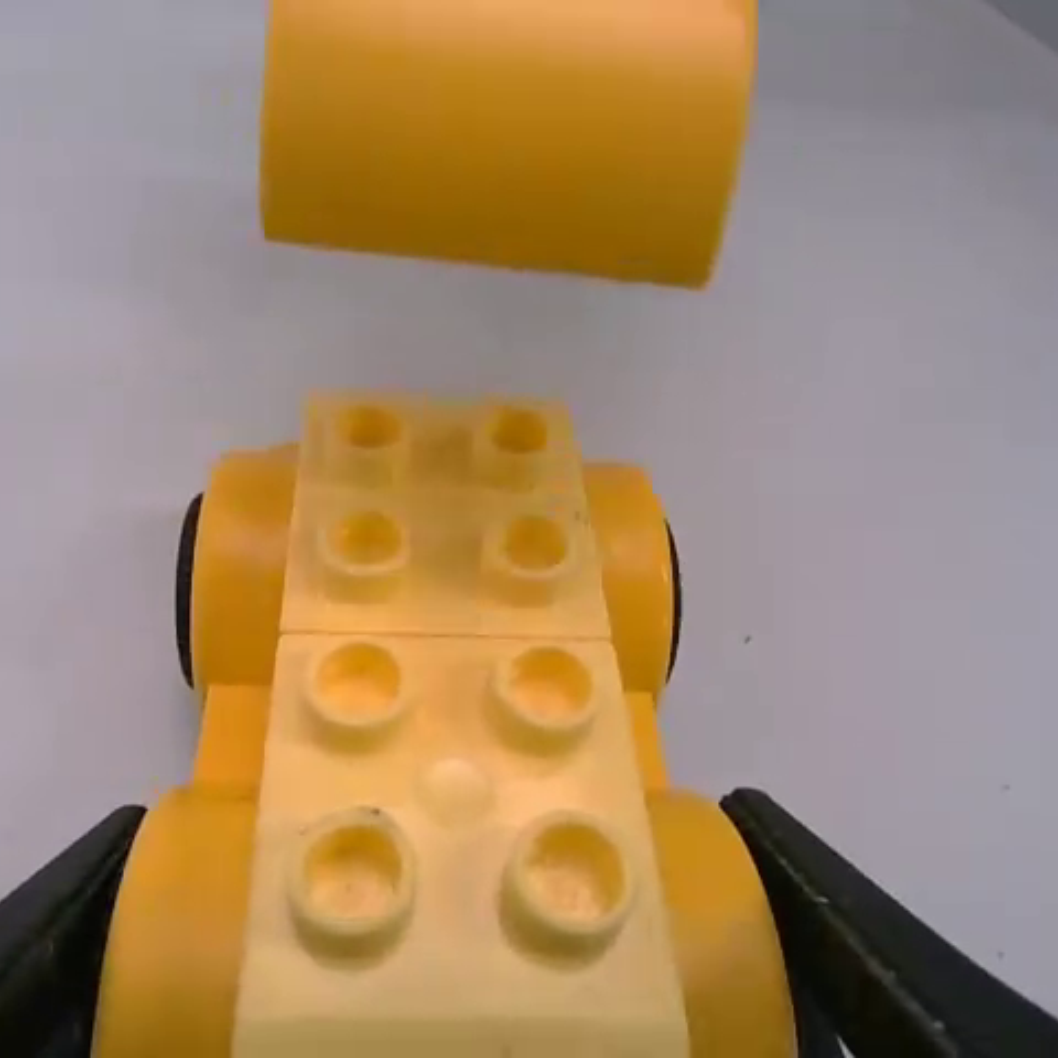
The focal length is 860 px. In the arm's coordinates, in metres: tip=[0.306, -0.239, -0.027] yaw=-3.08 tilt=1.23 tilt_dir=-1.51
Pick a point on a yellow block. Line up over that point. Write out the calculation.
Yellow block: at (505, 133)
Going straight down, the gripper lands at: (428, 849)
Gap right in the picture ≈ 0.007 m
Gap up in the picture ≈ 0.028 m
Picture right, in the arm's axes = (cos(yaw), sin(yaw)) = (cos(-3.08), sin(-3.08)) = (-0.998, -0.062)
Picture up, in the arm's axes = (-sin(yaw), cos(yaw)) = (0.062, -0.998)
Move = gap right · picture right + gap up · picture up = 0.007 · (-0.998, -0.062) + 0.028 · (0.062, -0.998) = (-0.005, -0.028) m
Goal = tip + move = (0.306, -0.239) + (-0.005, -0.028) = (0.301, -0.267) m
Distance to move = √((-0.005)² + (-0.028)²) = 0.028 m
Lined up before moving (within 0.02 m)? 0.028 ≥ 0.02, so no
